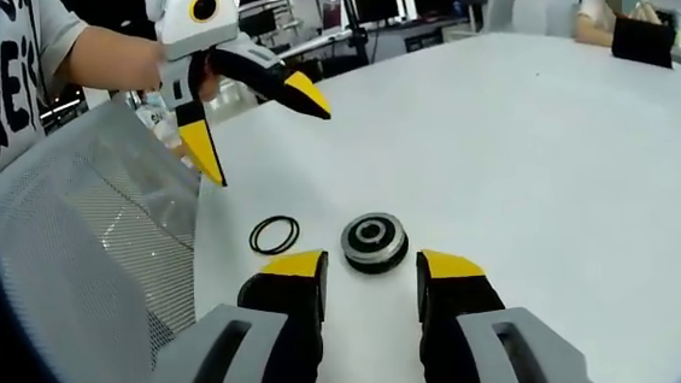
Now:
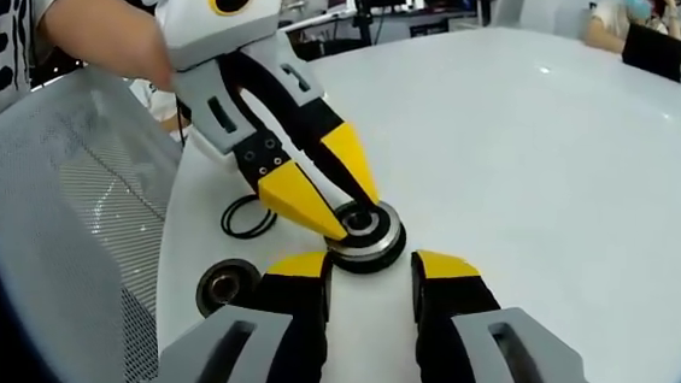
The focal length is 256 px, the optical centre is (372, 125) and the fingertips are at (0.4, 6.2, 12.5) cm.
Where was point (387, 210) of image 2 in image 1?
[391, 219]
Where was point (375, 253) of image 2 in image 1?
[380, 257]
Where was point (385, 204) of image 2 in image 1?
[389, 215]
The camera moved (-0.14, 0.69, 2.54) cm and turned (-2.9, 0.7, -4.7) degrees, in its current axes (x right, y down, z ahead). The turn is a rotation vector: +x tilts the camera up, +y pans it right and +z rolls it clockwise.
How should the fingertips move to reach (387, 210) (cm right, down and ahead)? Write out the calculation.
In image 1: (391, 219)
Lens distortion: small
Corrected for the turn = (391, 219) rotated by (2.9, -0.7, 4.7) degrees = (380, 206)
Shift in x = 380 - 387 = -7 px, too small to triangulate
Depth by eye ≈ 13.3 cm
Right of the camera ≈ 0.8 cm
Down from the camera ≈ 4.6 cm
Offset = (right, down, depth) - fingertips = (0.8, 4.6, 13.3) - (0.4, 6.2, 12.5) = (0.4, -1.6, 0.8) cm
Between the fingers? maybe
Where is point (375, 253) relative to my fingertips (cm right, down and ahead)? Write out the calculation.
In image 1: (380, 257)
Lens distortion: too large to triangulate
Depth by eye ≈ 11.1 cm
Right of the camera ≈ 0.1 cm
Down from the camera ≈ 6.1 cm
Offset = (right, down, depth) - fingertips = (0.1, 6.1, 11.1) - (0.4, 6.2, 12.5) = (-0.3, -0.1, -1.4) cm
Between the fingers? yes
